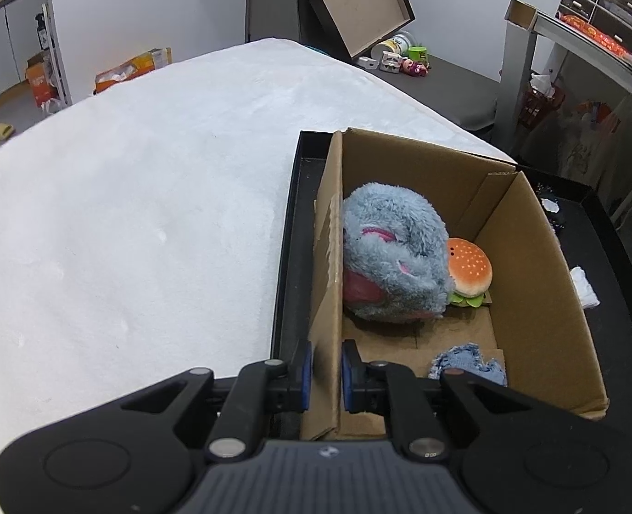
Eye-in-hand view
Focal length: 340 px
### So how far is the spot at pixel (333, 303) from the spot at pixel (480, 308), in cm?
They're about 17.9 cm apart.

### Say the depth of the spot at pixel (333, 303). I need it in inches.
About 5.5 in from the camera.

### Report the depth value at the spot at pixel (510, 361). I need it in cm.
Around 21.6 cm.

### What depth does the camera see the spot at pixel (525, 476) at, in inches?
Depth: 1.7 in.

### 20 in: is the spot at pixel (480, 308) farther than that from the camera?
No.

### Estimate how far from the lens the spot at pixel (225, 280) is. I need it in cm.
Around 26.2 cm.

